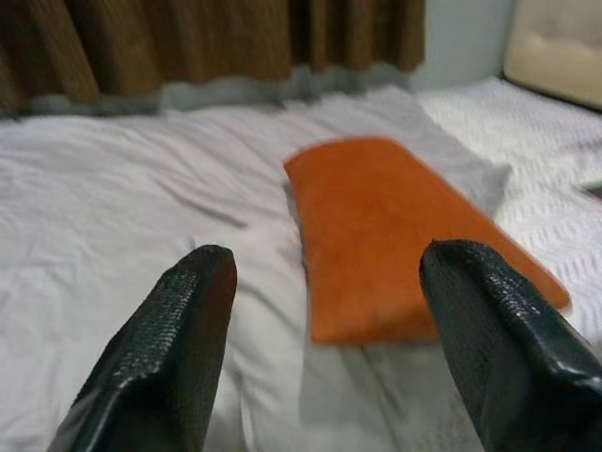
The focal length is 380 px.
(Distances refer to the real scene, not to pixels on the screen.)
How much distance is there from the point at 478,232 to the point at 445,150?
0.521 meters

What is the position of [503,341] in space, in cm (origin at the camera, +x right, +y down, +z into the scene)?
(3.3, 1.9, 6.4)

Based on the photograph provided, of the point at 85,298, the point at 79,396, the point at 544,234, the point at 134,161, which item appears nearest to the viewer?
the point at 79,396

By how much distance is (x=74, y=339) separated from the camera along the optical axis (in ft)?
1.516

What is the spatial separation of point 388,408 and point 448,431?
0.092 m

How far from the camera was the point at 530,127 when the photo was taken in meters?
0.971

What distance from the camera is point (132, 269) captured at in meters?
0.561

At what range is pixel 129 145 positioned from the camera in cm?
90.6

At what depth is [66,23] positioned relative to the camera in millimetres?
879

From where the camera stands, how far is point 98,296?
0.518 meters

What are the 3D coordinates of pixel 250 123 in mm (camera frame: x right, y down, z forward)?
(-147, -274, 1022)

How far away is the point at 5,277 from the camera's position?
0.558 meters

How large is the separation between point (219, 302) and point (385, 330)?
0.875 feet

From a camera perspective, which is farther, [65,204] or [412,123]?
[412,123]

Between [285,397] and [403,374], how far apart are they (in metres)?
0.122

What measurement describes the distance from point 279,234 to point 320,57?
712mm

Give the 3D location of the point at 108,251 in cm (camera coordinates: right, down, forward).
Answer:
(-31.0, 4.0, 59.9)

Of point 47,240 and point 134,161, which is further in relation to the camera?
point 134,161

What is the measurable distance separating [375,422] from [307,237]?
0.211 m

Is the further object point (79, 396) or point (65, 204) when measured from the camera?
point (65, 204)

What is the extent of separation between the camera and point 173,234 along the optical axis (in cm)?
63.2

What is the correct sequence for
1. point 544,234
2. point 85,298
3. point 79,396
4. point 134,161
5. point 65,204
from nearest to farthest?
point 79,396, point 85,298, point 544,234, point 65,204, point 134,161

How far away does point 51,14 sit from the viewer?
862 millimetres
